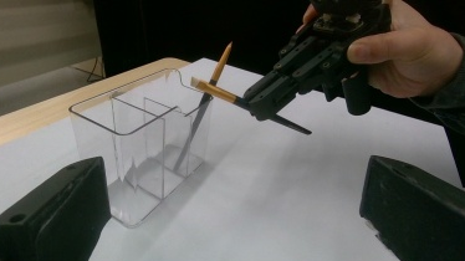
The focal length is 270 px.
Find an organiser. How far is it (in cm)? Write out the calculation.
Position in the image: (117, 118)
Edge pixels: (121, 86), (176, 186)
Apparent size = √((176 − 121)² + (186 − 86)²) = 114 px
Real size ≈ 11.1 cm
Distance = focal length × real size ÷ apparent size = 270 × 11.1 ÷ 114 = 26.3 cm
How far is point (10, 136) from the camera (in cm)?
35.9
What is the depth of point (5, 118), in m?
0.389
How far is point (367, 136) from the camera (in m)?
0.423
